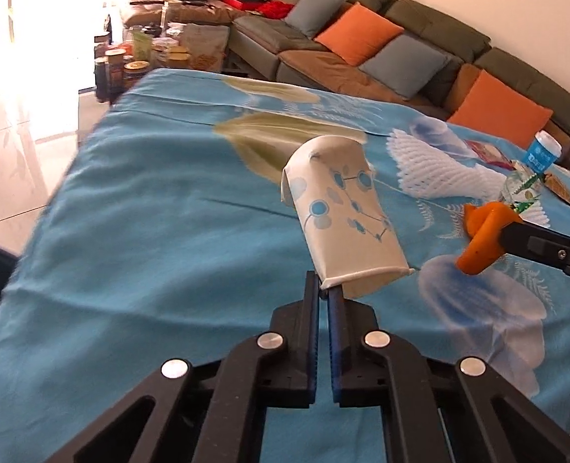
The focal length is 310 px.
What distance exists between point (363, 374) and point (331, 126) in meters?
0.32

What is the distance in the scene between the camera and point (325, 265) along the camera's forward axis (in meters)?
0.11

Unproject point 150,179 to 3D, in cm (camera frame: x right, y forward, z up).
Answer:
(-10.1, 21.2, 3.6)

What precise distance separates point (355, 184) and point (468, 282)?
17.7cm

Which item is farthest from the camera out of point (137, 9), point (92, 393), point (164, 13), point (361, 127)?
point (137, 9)

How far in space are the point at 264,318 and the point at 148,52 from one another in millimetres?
1109

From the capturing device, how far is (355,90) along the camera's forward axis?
1349mm

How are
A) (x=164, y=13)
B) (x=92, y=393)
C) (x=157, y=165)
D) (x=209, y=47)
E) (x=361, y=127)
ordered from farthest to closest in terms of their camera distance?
(x=164, y=13) > (x=209, y=47) > (x=361, y=127) > (x=157, y=165) > (x=92, y=393)

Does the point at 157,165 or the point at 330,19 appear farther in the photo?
the point at 330,19

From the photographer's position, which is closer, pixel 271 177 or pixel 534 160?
pixel 271 177

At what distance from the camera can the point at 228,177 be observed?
0.24 m

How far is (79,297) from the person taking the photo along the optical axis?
143mm

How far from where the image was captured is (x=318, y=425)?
0.430 ft

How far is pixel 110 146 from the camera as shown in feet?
0.75

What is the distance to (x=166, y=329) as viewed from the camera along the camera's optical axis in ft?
0.47

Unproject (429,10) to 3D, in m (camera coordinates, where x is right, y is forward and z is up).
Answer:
(0.859, 1.387, 1.358)

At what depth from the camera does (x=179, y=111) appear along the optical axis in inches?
11.19

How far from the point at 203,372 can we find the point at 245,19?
2.44 meters

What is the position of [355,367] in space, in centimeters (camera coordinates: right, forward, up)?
(1.7, 7.1, -3.5)

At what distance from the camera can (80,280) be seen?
150 millimetres

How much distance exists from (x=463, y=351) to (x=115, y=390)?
217 mm

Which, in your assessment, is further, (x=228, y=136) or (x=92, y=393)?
(x=228, y=136)

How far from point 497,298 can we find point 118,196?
0.32 metres
